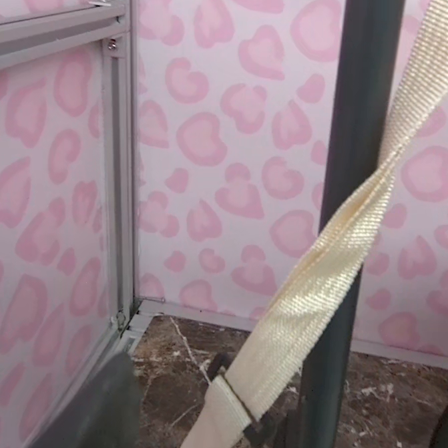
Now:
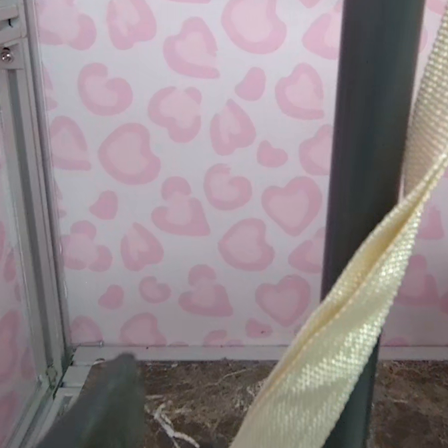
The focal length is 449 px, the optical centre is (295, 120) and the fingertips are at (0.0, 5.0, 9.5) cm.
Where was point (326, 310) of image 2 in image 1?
[311, 255]
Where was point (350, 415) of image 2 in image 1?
[329, 344]
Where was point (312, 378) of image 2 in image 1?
[299, 306]
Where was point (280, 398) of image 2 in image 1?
[275, 318]
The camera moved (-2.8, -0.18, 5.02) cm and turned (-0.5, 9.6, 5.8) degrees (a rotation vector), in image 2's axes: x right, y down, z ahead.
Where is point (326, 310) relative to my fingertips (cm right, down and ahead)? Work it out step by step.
Same point in image 1: (311, 255)
Lens distortion: small
Without the rotation = (311, 255) rotated by (0.5, -9.6, -5.8) degrees = (249, 253)
Disparity in x = 249 - 326 = -77 px
Pixels from centre = 249 - 295 = -46 px
Depth = (focal length * move right - pixels from centre * move ahead) / disparity = (449 * (-2.8) - (-46) * 5.02) / (-77) = (-1257.2 - (-230.92)) / (-77) = -1026.28 / (-77) = 13.3 cm
Right of the camera ~ 0.9 cm
Down from the camera ~ 5.3 cm
Offset = (right, down, depth) - fingertips = (0.9, 5.3, 13.3) - (0.0, 5.0, 9.5) = (0.9, 0.3, 3.8) cm
Between the fingers? no
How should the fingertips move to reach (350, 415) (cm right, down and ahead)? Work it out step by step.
Same point in image 1: (329, 344)
Lens distortion: small
Without the rotation = (329, 344) rotated by (0.5, -9.6, -5.8) degrees = (276, 338)
Disparity in y = 338 - 415 = -77 px
Pixels from centre = 338 - 120 = 218 px
Depth = (focal length * move down - pixels from centre * move ahead) / disparity = (449 * (-0.18) - 218 * 5.02) / (-77) = (-80.82 - 1094.36) / (-77) = -1175.18 / (-77) = 15.3 cm
Right of the camera ~ 1.9 cm
Down from the camera ~ 9.5 cm
Offset = (right, down, depth) - fingertips = (1.9, 9.5, 15.3) - (0.0, 5.0, 9.5) = (1.9, 4.5, 5.8) cm
Between the fingers? no
